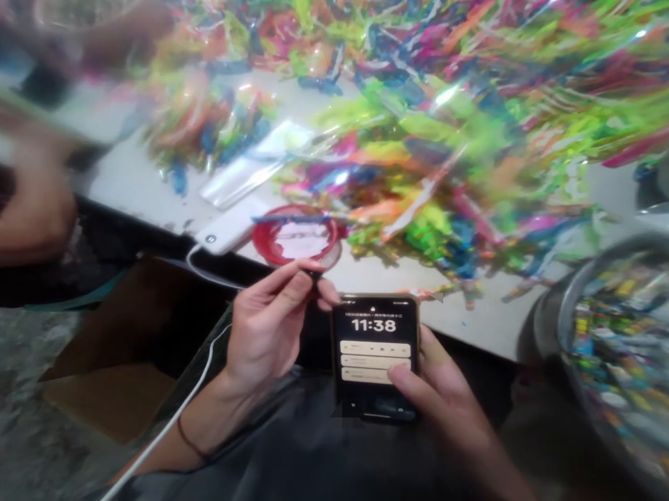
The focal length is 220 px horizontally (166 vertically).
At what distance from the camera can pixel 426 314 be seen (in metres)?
0.347

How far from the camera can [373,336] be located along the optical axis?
0.664 ft

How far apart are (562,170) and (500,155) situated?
6.44 inches

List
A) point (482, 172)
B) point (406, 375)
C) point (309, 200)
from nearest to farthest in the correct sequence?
1. point (406, 375)
2. point (482, 172)
3. point (309, 200)

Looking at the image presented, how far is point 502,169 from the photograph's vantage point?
316mm

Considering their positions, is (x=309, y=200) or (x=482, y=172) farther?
(x=309, y=200)

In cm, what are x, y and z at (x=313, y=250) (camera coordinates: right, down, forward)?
(-3.8, 0.1, 38.0)

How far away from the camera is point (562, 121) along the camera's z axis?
40.7cm

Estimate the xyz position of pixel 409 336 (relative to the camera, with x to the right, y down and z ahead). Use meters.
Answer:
(0.066, 0.102, 0.199)

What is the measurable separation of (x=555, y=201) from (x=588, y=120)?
20.2cm

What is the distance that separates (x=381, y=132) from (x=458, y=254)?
0.265 meters

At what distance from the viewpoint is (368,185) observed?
34.7 cm

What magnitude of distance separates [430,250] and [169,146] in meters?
0.582

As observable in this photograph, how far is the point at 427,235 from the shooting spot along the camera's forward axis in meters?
0.331

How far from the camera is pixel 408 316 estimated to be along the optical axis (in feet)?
0.645

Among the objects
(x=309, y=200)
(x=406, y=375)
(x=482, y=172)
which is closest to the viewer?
(x=406, y=375)

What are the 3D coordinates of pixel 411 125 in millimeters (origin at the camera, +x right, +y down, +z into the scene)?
(98, -215, 293)

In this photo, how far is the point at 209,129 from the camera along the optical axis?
46.0 cm

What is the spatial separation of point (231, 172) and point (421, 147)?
36.9cm

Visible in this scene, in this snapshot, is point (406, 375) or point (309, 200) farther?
point (309, 200)

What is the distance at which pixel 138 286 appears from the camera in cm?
65.1

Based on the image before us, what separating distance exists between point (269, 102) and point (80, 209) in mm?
562
